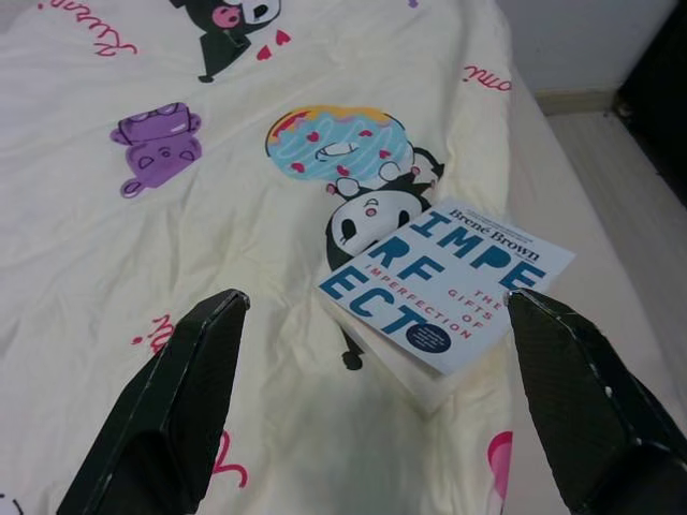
(1) depth of the surface at (x=413, y=27)
Round it.
Solution: 22 inches or so.
(2) Need depth of the book at (x=446, y=284) from the camera. Round it.
Solution: Somewhere near 15 inches.
(3) What's the distance from my viewpoint to the surface at (x=338, y=220)? Round it.
Solution: Close to 17 inches.
(4) The surface at (x=638, y=405) and the surface at (x=329, y=30): which one is nearer to the camera?
Solution: That's the surface at (x=638, y=405).
(5) What is the depth value of the surface at (x=11, y=398)? Round it.
Solution: The camera is 12 inches from the surface at (x=11, y=398).
(6) Is it the case that the surface at (x=424, y=455) is closer to the camera than the surface at (x=524, y=343)? Answer yes or no.
Solution: No
